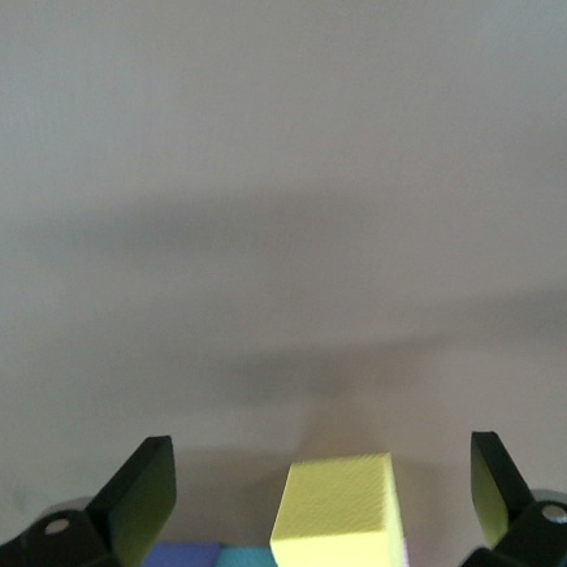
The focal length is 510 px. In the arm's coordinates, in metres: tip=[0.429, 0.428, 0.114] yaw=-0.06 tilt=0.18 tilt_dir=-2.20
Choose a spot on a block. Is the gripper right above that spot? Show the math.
Block: pixel (337, 520)
Going straight down, the gripper lands at: (355, 311)
Error right in the image ~ -0.004 m
Error up in the image ~ -0.081 m
Image right, in the arm's axes = (cos(yaw), sin(yaw)) = (cos(-0.06), sin(-0.06)) = (0.998, -0.060)
Image up, in the arm's axes = (-sin(yaw), cos(yaw)) = (0.060, 0.998)
Move = error right * image right + error up * image up = -0.004 * (0.998, -0.060) + (-0.081) * (0.060, 0.998) = (-0.009, -0.081) m
New position = tip + move = (0.429, 0.428) + (-0.009, -0.081) = (0.420, 0.347) m
Distance to move = sqrt((-0.009)**2 + (-0.081)**2) = 0.081 m
Lined up (within 0.02 m)? 0.081 >= 0.02, so no
